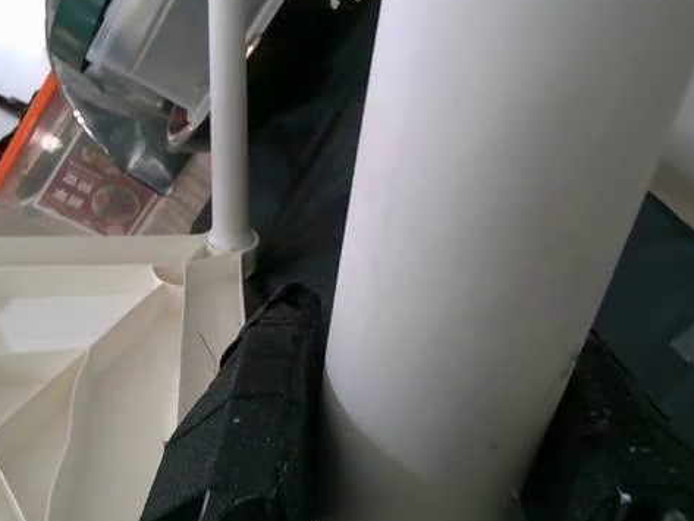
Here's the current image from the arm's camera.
### How far back from the lens is the leg located at (503, 190)?
It's roughly 6 cm from the lens.

### What's nearer the camera in this picture, pixel (606, 253) or pixel (132, 153)?
pixel (606, 253)

### Estimate the real-world distance between pixel (376, 200) and pixel (515, 97).
I get 2 cm.

### farther from camera: pixel (38, 132) than pixel (515, 97)? Return a boolean.
True

### Depth of pixel (553, 489) from the viewer?
It's 7 cm away.

### In this picture, how far from the camera is pixel (376, 200)?
Depth: 6 cm.

